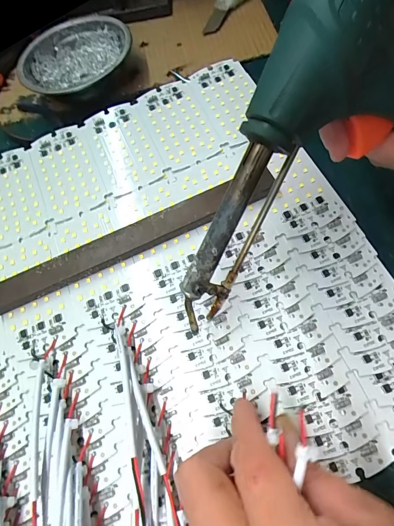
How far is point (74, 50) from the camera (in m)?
0.363
